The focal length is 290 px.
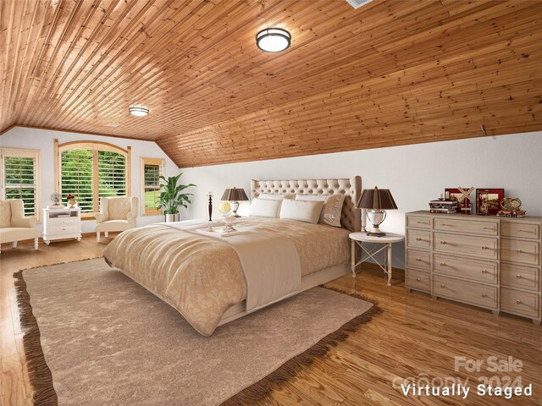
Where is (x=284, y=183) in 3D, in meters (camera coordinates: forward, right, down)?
(5.26, 0.24, -0.35)

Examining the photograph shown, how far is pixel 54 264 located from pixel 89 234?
2598mm

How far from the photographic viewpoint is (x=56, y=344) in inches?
83.7

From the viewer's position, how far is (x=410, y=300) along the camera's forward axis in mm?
2979

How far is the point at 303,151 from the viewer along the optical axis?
197 inches

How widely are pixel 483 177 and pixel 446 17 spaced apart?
1.91 metres

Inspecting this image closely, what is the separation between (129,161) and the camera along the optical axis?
23.6ft

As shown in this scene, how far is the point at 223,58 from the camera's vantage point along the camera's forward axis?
2836mm

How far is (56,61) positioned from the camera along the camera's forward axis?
9.38 feet

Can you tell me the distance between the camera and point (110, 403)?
61.2 inches

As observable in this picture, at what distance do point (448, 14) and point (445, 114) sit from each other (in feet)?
4.43

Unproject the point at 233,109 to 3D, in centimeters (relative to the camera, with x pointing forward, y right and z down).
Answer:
(444, -58, -144)

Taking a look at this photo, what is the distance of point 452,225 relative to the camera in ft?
9.57

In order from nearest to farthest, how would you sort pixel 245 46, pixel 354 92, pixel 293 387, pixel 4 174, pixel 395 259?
pixel 293 387 → pixel 245 46 → pixel 354 92 → pixel 395 259 → pixel 4 174

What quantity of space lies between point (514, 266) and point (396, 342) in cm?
137

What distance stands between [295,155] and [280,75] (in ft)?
6.89

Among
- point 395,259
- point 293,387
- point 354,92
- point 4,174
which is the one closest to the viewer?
point 293,387

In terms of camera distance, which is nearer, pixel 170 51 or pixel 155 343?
pixel 155 343

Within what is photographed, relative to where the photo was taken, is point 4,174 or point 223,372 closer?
point 223,372

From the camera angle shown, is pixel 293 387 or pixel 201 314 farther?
pixel 201 314

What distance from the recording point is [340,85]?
10.9 ft

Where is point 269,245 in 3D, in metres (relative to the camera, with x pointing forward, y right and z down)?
(2.85, -0.01, 0.42)

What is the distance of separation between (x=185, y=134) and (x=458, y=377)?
19.6 feet
